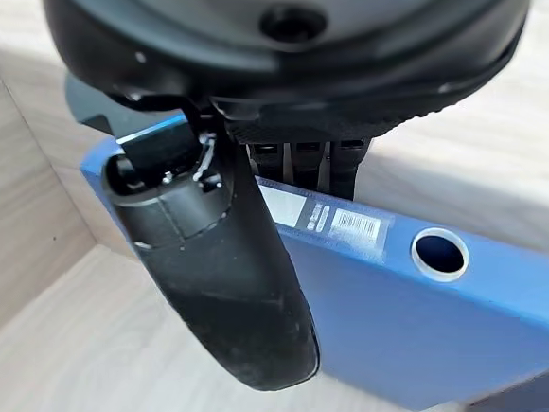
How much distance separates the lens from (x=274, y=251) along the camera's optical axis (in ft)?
0.231

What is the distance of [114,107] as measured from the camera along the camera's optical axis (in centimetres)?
5.6

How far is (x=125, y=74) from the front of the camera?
0.160ft

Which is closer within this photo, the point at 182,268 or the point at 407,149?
the point at 182,268

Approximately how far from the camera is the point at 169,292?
0.063 m

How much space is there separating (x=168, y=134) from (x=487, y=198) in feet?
0.531

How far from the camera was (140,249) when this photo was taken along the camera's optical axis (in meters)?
0.059

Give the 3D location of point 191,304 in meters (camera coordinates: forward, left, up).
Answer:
(0.064, 0.019, -0.022)

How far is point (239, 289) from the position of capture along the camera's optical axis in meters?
0.064

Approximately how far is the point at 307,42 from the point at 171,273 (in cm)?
5.0

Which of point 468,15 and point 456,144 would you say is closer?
point 468,15

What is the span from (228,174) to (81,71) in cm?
3.1

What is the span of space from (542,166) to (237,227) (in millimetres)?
150

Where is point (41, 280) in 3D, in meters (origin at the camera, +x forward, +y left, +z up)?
(0.410, 0.338, -0.109)

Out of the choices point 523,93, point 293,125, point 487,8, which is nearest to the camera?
point 487,8

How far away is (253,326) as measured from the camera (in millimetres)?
69

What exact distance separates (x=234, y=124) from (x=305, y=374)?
0.246 feet

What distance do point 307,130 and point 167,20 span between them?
33 mm

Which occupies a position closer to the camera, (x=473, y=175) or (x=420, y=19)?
(x=420, y=19)

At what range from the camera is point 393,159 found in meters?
0.154

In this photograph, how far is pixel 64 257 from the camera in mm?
431

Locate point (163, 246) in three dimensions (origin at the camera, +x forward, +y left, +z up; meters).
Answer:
(0.058, 0.023, -0.008)

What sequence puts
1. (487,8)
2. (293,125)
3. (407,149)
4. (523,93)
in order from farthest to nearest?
(407,149), (523,93), (293,125), (487,8)
